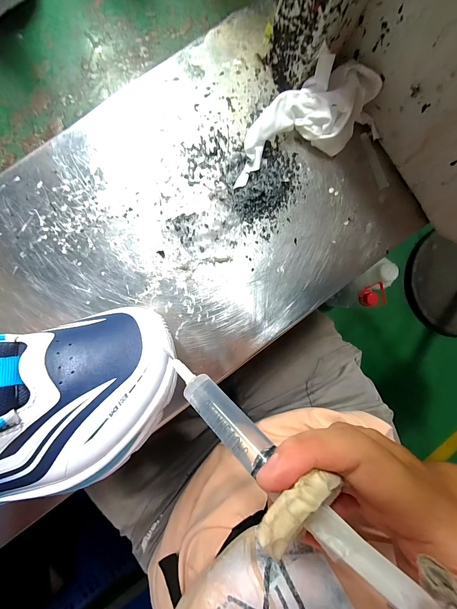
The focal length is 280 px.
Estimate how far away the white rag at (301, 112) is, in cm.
21.3
